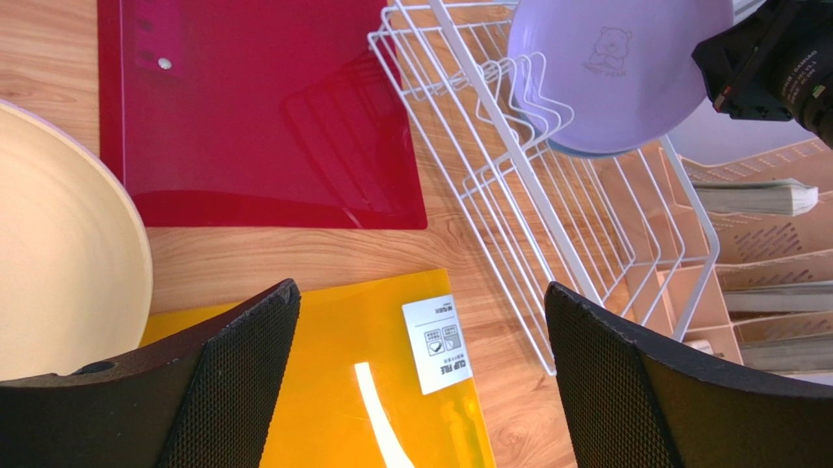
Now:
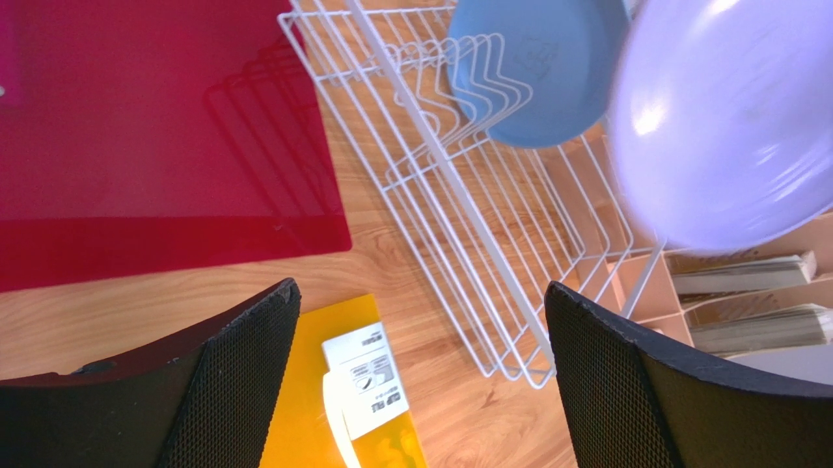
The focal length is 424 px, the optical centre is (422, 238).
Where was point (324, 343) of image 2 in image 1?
[403, 306]
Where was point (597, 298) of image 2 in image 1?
[650, 305]
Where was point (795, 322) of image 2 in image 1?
out of view
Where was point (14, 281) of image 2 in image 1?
[169, 218]
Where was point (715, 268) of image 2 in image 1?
[766, 287]
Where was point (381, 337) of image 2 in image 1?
[451, 308]
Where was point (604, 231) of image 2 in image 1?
[656, 240]
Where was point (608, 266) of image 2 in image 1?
[658, 275]
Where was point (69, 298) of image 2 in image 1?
[206, 238]
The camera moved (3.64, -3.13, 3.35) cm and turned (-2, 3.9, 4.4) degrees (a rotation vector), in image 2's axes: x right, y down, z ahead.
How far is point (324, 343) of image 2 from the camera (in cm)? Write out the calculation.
Match in image 1: (403, 306)
Lens distortion: small
With the camera's turn undone = (403, 306) rotated by (2, -3.9, -4.4) degrees = (379, 294)
Shift in x = 379 − 324 = 55 px
Pixels from centre = 379 − 422 = -43 px
Depth = (focal length × move right − pixels from centre × move ahead) ÷ shift = (424 × 3.64 − (-43) × 3.35) ÷ 55 = (1543.36 − (-144.05)) ÷ 55 = 1687.41 ÷ 55 = 30.7 cm
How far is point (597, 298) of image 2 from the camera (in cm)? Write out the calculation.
Match in image 1: (650, 305)
Lens distortion: small
With the camera's turn undone = (650, 305) rotated by (2, -3.9, -4.4) degrees = (617, 272)
Shift in y = 272 − 298 = -26 px
Pixels from centre = 272 − 238 = 34 px
Depth = (focal length × move down − pixels from centre × move ahead) ÷ shift = (424 × (-3.13) − 34 × 3.35) ÷ (-26) = (-1327.12 − 113.9) ÷ (-26) = -1441.02 ÷ (-26) = 55.4 cm
